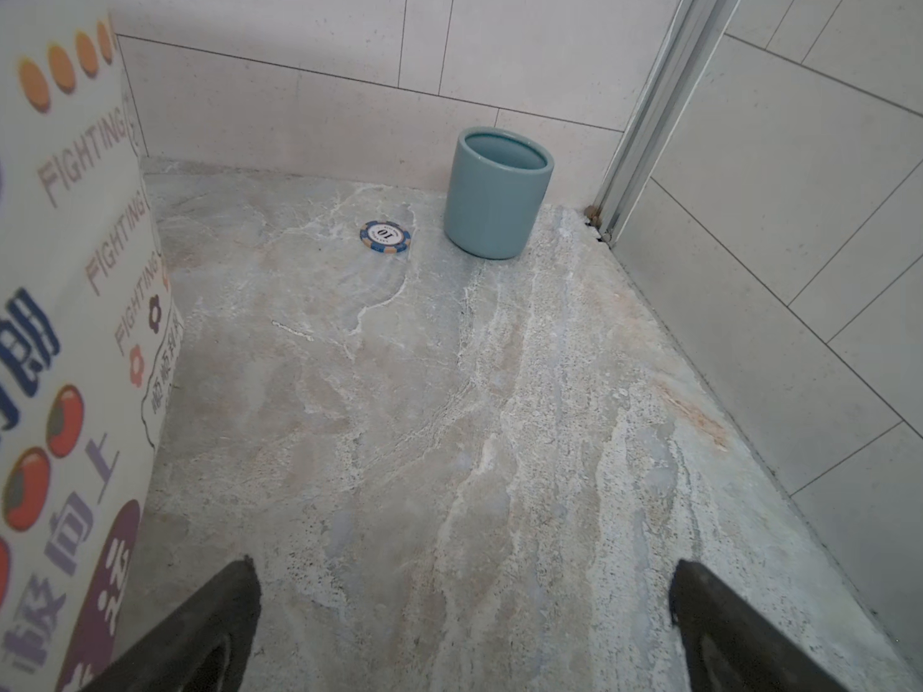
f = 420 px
Query: What's the sideways correction so the jaws line up with the poker chip at (385, 237)? Round it.
Result: 6 centimetres left
Query: Do I correct left or right to get aligned with the blue-grey cup at (496, 191)?
Result: right
Query: Along the line the hand is pointing, how far ahead of the fingertips does the blue-grey cup at (496, 191) lie? Round it.
Result: 26 centimetres
Query: From this vantage point, how far off is the poker chip at (385, 237)? Round it.
Result: 33 centimetres
